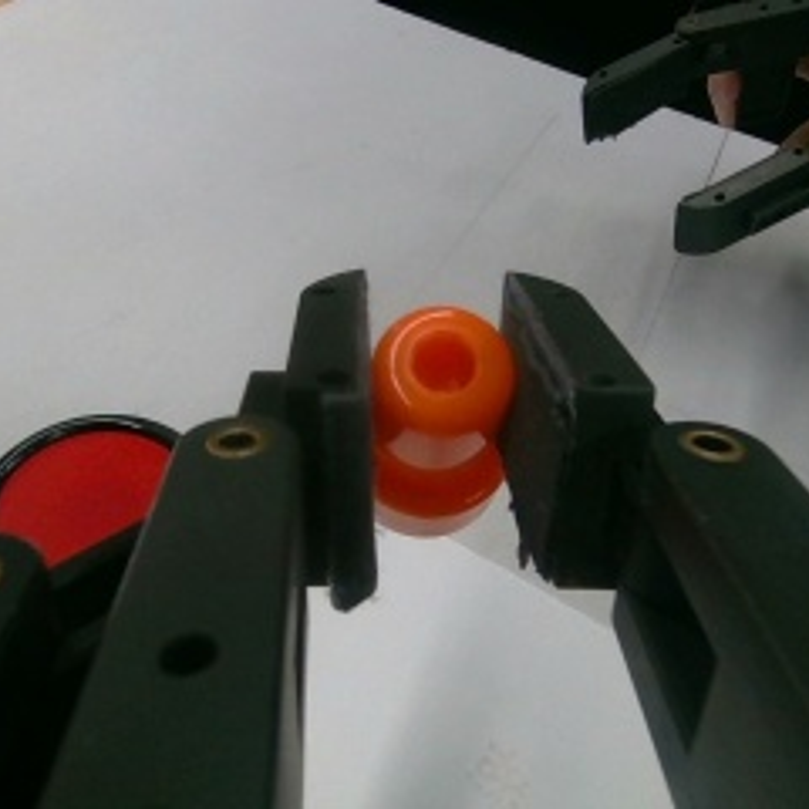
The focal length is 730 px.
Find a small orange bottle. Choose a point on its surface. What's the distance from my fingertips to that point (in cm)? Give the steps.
Where the fingertips would meet: pixel (416, 373), depth ≈ 10.8 cm
Small orange bottle: pixel (439, 365), depth ≈ 10.5 cm
Forward = object depth − fingertip depth = 10.5 − 10.8 = -0.3 cm
Right of the fingertips ≈ 0.3 cm
Down from the fingertips ≈ -0.1 cm
Distance = √(forward² + right² + down²) = √((-0.3)² + 0.3² + (-0.1)²) = 0.4 cm
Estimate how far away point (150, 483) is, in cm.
21.4
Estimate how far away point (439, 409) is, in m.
0.101
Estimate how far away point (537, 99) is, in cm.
43.0
